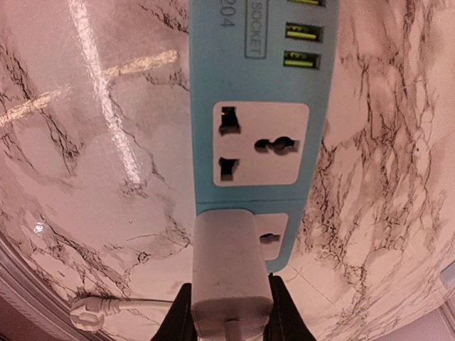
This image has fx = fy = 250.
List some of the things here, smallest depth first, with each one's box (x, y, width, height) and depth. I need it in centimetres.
blue power strip: [191, 0, 148, 272]; 6.9 cm
white cable: [70, 296, 102, 36]; 17.7 cm

